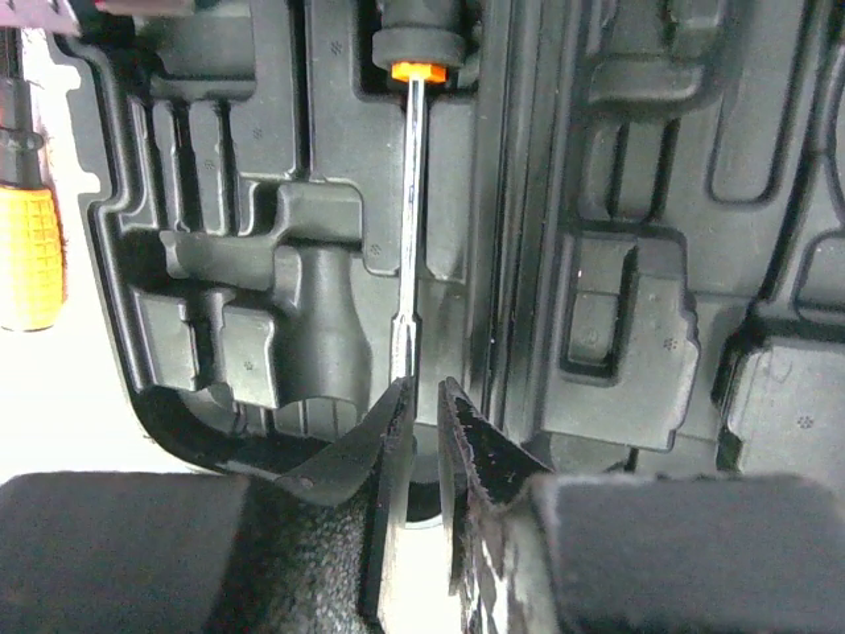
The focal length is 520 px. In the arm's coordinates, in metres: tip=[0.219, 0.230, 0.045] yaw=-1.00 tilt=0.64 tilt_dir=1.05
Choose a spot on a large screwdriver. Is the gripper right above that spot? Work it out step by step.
Large screwdriver: at (417, 42)
Going straight down, the gripper lands at: (445, 363)
Error right in the image ≈ -0.003 m
Error up in the image ≈ 0.091 m
Image right, in the arm's axes = (cos(yaw), sin(yaw)) = (cos(-1.00), sin(-1.00)) = (0.540, -0.841)
Image up, in the arm's axes = (-sin(yaw), cos(yaw)) = (0.841, 0.540)
Move = error right * image right + error up * image up = -0.003 * (0.540, -0.841) + 0.091 * (0.841, 0.540) = (0.075, 0.052) m
Target = tip + move = (0.219, 0.230) + (0.075, 0.052) = (0.294, 0.282) m
Length of the move = sqrt(0.075^2 + 0.052^2) = 0.091 m
Lined up (within 0.02 m)? 0.091 >= 0.02, so no
